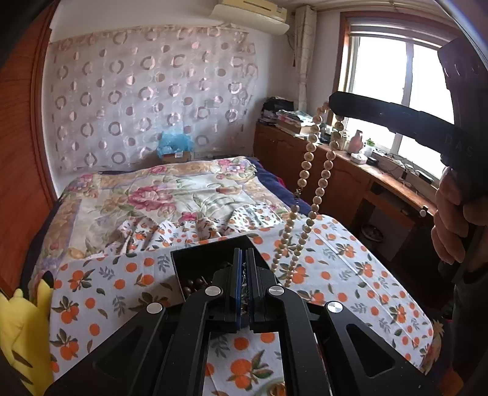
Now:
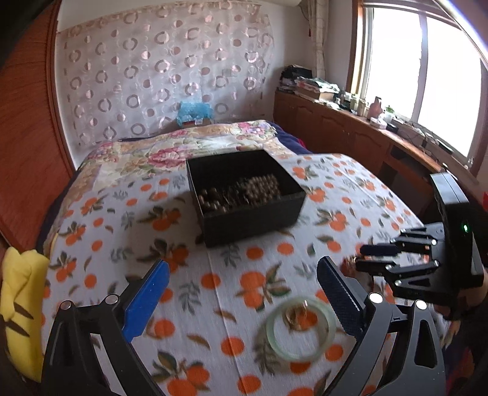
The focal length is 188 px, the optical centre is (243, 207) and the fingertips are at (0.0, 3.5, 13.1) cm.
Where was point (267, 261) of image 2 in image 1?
[252, 350]
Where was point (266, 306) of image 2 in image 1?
[253, 386]
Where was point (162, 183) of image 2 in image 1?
[146, 263]
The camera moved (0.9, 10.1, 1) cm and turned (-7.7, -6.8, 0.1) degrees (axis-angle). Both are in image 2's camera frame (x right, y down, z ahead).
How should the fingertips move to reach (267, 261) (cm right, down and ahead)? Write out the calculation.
Match in image 1: (252, 350)
Lens distortion: too large to triangulate
Depth by eye ≈ 21.0 cm
Right of the camera ≈ 2.8 cm
Down from the camera ≈ 6.3 cm
Offset = (right, down, depth) − fingertips = (2.8, 6.3, 21.0) − (0.0, 3.5, 13.1) = (2.8, 2.8, 7.9) cm
Would the fingertips close on that exact spot? no
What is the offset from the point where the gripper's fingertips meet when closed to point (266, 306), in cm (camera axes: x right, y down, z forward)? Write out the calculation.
Match in image 1: (253, 386)
Lens distortion: too large to triangulate
Depth by eye ≈ 16.9 cm
Right of the camera ≈ 2.3 cm
Down from the camera ≈ 10.0 cm
Offset = (right, down, depth) − fingertips = (2.3, 10.0, 16.9) − (0.0, 3.5, 13.1) = (2.3, 6.5, 3.8) cm
Would the fingertips close on that exact spot? no
